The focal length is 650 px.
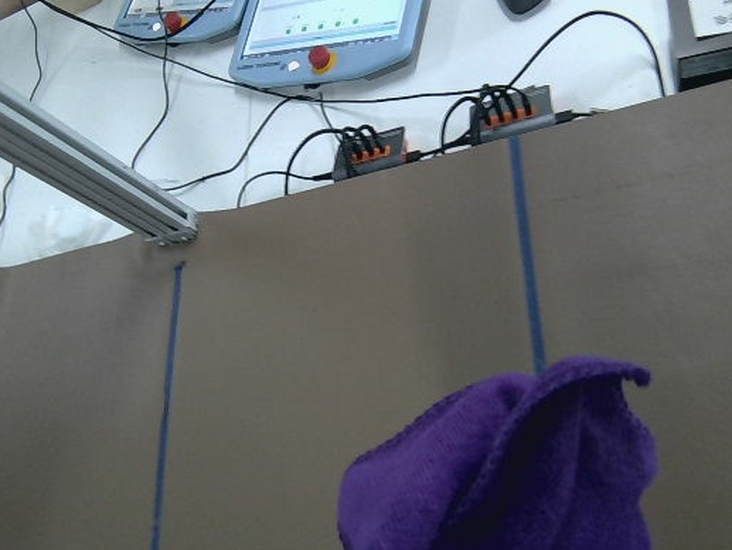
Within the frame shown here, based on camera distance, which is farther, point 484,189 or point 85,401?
point 85,401

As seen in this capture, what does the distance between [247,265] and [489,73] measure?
0.37 meters

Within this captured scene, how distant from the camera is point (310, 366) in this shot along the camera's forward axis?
64.3cm

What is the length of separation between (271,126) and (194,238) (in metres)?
0.24

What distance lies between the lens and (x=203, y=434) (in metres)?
0.67

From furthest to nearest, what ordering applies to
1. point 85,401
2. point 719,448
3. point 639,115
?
1. point 85,401
2. point 639,115
3. point 719,448

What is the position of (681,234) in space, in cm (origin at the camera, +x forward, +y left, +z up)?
(53.6, -25.4, 3.3)

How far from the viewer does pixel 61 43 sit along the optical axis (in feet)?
4.10

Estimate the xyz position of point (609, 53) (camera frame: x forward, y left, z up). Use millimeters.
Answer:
(729, -269, 245)

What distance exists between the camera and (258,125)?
3.080ft

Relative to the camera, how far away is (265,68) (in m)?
0.93

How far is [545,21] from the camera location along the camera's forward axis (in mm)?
781

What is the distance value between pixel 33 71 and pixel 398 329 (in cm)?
104.5

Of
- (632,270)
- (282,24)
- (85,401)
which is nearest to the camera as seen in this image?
(632,270)

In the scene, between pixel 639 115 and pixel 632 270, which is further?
pixel 639 115

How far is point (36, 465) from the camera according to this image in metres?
0.76

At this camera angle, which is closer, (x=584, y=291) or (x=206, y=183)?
(x=584, y=291)

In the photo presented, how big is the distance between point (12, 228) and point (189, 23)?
18.45 inches

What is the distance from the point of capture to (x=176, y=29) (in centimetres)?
104.9

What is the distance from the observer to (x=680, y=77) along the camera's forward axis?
64.2 centimetres

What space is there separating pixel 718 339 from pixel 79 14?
1.25 m

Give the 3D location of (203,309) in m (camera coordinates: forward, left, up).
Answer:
(0.726, 0.182, -0.039)

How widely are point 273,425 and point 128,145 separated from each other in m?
0.62
